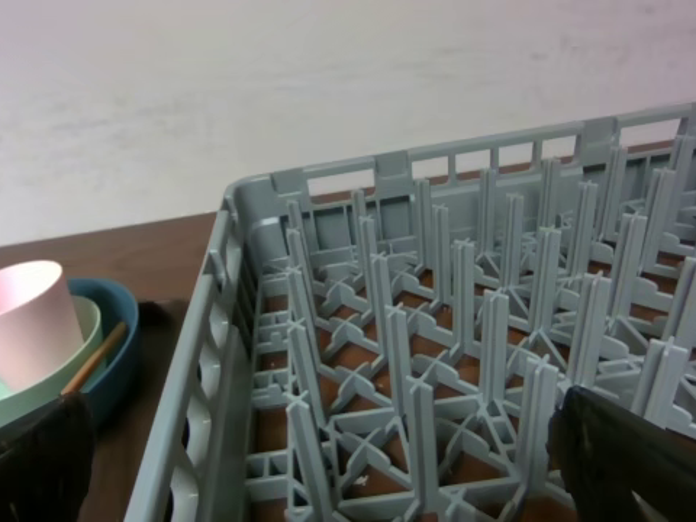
The nearer to the camera, of the spot at pixel (x=337, y=100) and the grey rack @ (x=437, y=290), is the grey rack @ (x=437, y=290).
From the lens, the spot at pixel (x=28, y=208) is about 23.5in away.
Comparing how far the spot at pixel (x=155, y=222) and the spot at pixel (x=142, y=277) are from the camera, the farther is the spot at pixel (x=155, y=222).
A string stretched from the spot at pixel (x=28, y=208) to the grey rack @ (x=437, y=290) would measure 21.6in.
